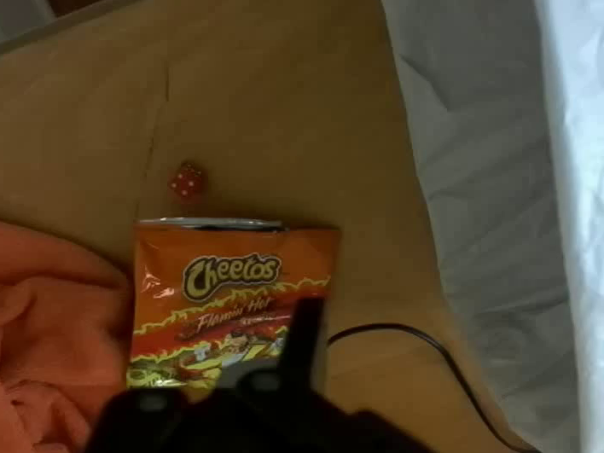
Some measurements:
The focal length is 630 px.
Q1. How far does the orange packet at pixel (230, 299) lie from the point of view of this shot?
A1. 38.9 centimetres

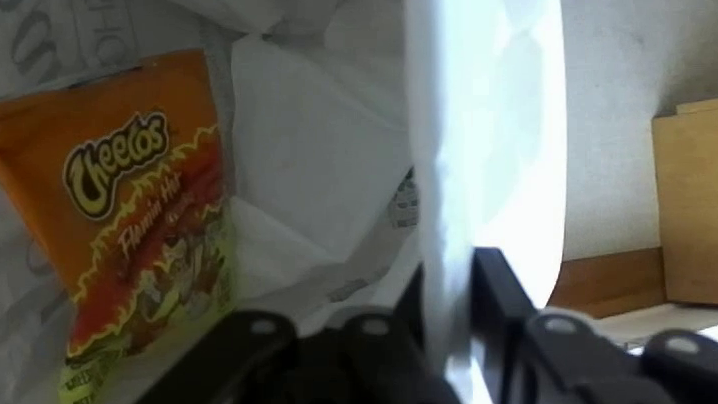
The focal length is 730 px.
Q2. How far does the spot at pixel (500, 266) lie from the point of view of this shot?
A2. 15.7 centimetres

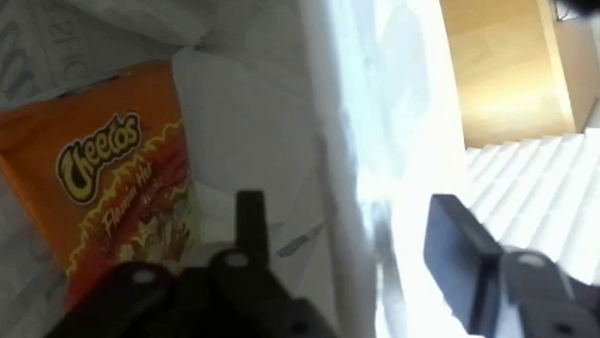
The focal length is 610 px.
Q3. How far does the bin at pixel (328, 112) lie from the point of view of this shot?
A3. 13.0 centimetres

